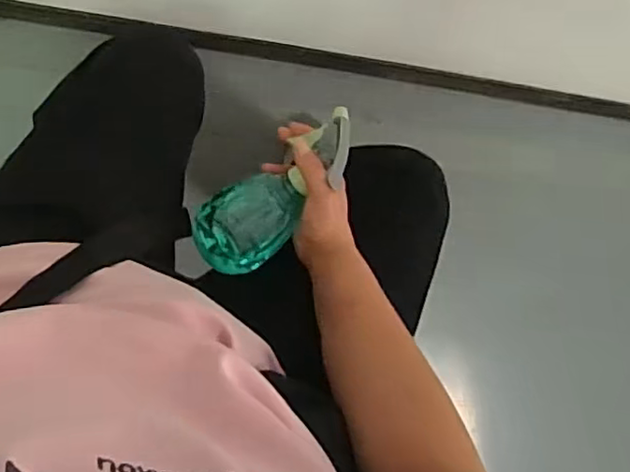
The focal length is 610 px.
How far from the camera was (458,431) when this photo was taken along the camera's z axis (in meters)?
0.480

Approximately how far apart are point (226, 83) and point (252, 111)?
7.6cm

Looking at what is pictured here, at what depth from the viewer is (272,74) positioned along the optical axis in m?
1.170

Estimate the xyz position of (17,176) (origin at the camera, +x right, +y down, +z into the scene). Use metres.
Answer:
(-0.301, -0.058, 0.578)

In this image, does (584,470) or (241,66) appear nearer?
(241,66)

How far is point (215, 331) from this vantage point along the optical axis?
460mm

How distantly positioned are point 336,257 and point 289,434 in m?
0.196

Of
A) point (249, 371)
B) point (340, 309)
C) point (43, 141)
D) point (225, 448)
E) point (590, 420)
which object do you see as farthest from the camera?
point (590, 420)

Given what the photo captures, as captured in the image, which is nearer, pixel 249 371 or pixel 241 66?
pixel 249 371

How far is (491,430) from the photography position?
1682 mm

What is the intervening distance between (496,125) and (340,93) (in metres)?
0.411

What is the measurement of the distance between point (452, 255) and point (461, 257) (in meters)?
0.021

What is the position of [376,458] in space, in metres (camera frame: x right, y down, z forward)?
(0.036, 0.146, 0.470)

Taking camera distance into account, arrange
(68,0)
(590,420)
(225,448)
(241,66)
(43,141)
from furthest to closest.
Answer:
(590,420) → (241,66) → (68,0) → (43,141) → (225,448)

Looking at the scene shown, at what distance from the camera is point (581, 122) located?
1315mm

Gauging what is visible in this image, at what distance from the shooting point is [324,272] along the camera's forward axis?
555 mm

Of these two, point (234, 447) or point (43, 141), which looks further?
point (43, 141)

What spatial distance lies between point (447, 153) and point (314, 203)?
1003 millimetres

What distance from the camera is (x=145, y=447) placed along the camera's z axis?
301 mm

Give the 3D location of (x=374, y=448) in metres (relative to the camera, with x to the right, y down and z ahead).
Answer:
(0.035, 0.140, 0.472)

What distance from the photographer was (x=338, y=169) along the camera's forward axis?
1.891 ft

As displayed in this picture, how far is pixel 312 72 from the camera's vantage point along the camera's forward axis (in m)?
1.180

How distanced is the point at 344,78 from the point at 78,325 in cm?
92.1
